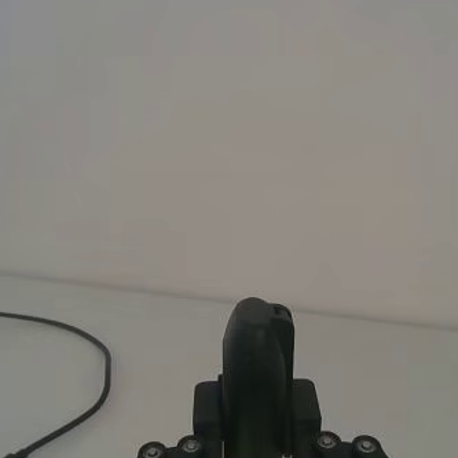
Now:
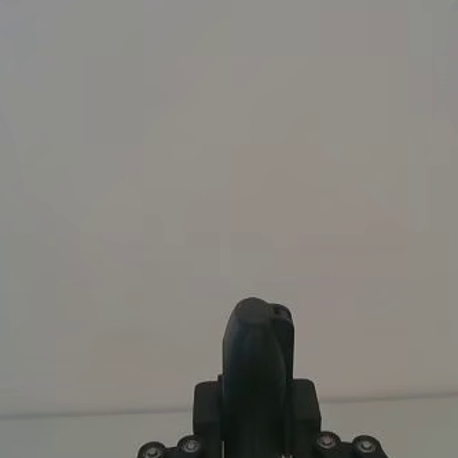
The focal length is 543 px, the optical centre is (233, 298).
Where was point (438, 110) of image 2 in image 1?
[423, 18]
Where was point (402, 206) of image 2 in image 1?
[361, 112]
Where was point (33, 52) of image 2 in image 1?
out of view
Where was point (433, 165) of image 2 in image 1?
[403, 76]
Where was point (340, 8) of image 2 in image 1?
out of view
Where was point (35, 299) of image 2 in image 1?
out of view
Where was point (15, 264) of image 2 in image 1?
out of view
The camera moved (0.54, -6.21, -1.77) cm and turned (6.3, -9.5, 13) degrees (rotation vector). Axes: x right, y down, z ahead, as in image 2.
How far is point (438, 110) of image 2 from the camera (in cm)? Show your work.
In image 1: (423, 18)
Lens distortion: small
With the camera's turn undone = (423, 18) rotated by (-6.3, 9.5, -13) degrees = (452, 29)
Parallax in y = 29 - 110 = -81 px
Pixels from centre = 29 - 298 = -269 px
Depth = (focal length · move down - pixels from centre · move ahead) / parallax = (543 · (-6.21) - (-269) · (-1.77)) / (-81) = (-3372.03 - 476.13) / (-81) = -3848.16 / (-81) = 47.5 cm
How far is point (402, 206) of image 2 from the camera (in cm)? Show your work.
In image 1: (361, 112)
Lens distortion: small
With the camera's turn undone = (361, 112) rotated by (-6.3, 9.5, -13) degrees = (414, 135)
Parallax in y = 135 - 206 = -71 px
Pixels from centre = 135 - 298 = -163 px
Depth = (focal length · move down - pixels from centre · move ahead) / parallax = (543 · (-6.21) - (-163) · (-1.77)) / (-71) = (-3372.03 - 288.51) / (-71) = -3660.54 / (-71) = 51.6 cm
